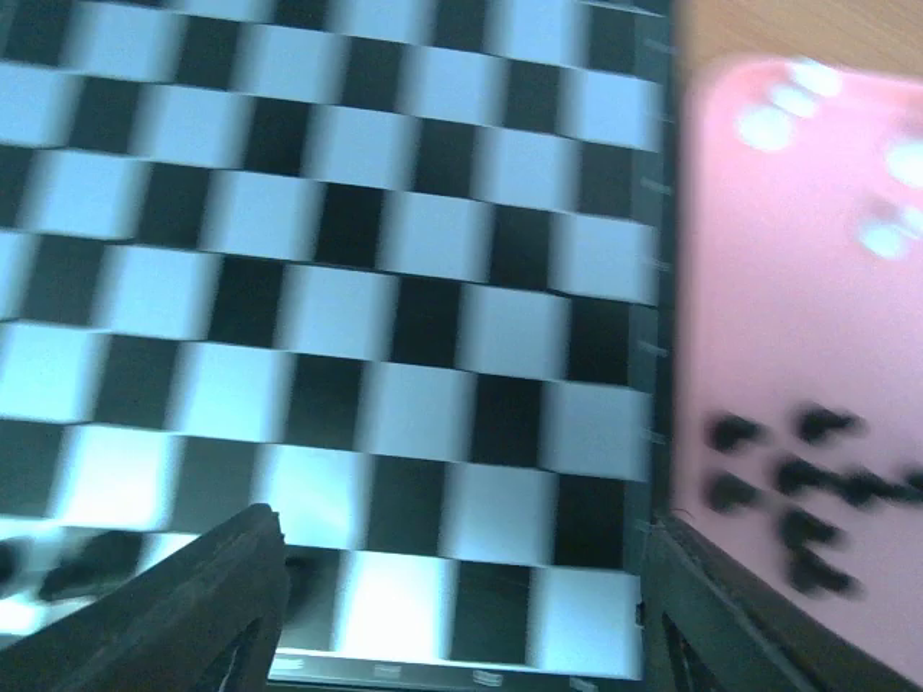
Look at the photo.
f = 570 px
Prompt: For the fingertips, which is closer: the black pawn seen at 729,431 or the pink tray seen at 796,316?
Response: The black pawn.

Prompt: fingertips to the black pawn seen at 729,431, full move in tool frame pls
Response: Right by 9.7 cm, down by 4.8 cm and forward by 10.6 cm.

